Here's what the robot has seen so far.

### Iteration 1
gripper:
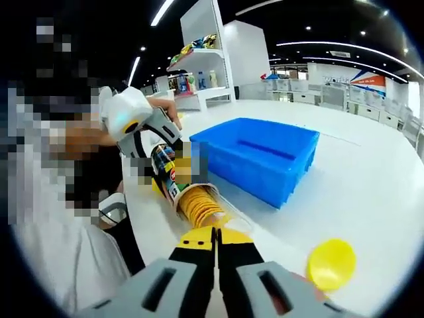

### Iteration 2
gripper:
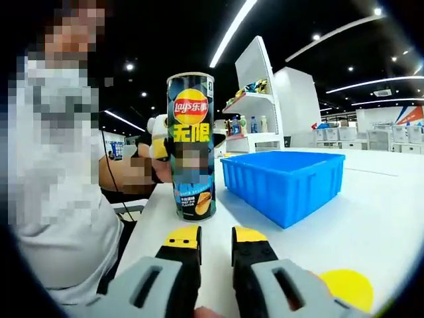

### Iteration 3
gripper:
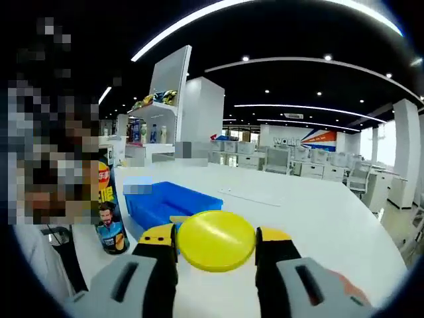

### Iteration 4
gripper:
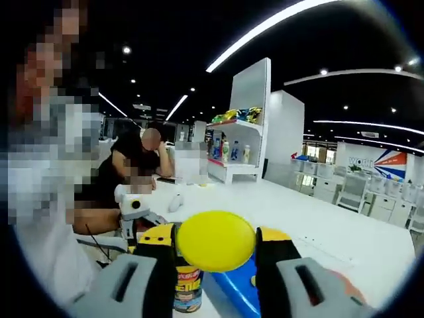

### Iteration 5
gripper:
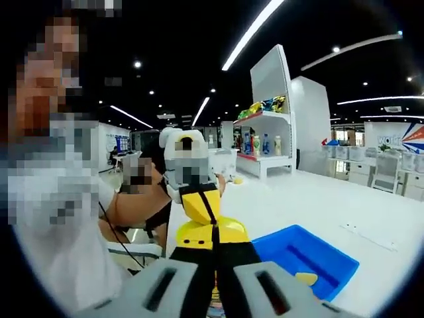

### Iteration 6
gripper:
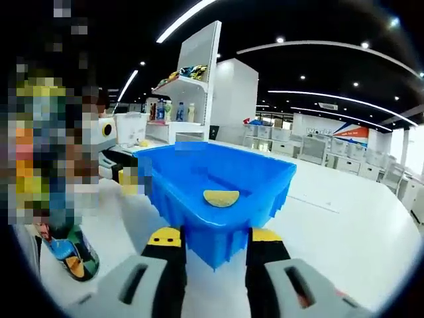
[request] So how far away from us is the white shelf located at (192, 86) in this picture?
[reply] 41in
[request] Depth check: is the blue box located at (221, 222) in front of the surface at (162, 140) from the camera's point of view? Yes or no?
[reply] Yes
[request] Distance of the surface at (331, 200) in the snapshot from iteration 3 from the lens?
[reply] 18in
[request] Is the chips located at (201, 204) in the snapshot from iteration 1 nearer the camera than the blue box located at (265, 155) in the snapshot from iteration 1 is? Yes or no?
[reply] Yes
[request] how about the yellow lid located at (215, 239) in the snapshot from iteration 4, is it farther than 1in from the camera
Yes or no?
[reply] Yes
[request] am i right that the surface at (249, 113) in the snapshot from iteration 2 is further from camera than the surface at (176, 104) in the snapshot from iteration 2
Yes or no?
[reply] Yes
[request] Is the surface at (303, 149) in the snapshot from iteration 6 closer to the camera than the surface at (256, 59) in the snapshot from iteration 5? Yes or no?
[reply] Yes
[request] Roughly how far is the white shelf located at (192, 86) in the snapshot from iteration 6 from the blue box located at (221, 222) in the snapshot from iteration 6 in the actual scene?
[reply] 47in
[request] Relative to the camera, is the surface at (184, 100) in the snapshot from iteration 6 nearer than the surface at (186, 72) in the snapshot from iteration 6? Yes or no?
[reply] No
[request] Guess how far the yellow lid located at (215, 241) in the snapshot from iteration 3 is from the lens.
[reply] 3in
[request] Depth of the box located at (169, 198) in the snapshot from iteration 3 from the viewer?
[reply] 17in
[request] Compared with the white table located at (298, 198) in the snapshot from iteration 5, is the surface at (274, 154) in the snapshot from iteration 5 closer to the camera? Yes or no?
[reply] No
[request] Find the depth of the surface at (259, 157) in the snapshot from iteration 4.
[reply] 49in
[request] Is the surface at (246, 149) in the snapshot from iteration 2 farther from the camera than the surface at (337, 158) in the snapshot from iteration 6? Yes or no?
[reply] No
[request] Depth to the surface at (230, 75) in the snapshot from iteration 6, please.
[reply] 100in
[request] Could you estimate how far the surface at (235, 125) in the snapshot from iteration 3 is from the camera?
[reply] 209in
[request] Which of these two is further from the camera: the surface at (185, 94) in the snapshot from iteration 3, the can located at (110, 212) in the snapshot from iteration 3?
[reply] The surface at (185, 94) in the snapshot from iteration 3
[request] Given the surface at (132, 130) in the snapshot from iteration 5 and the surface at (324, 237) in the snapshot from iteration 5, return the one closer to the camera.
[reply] The surface at (324, 237) in the snapshot from iteration 5
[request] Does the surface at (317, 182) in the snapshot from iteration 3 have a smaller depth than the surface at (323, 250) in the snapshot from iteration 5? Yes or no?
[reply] No
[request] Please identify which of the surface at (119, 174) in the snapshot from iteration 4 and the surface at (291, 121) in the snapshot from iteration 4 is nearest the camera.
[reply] The surface at (119, 174) in the snapshot from iteration 4
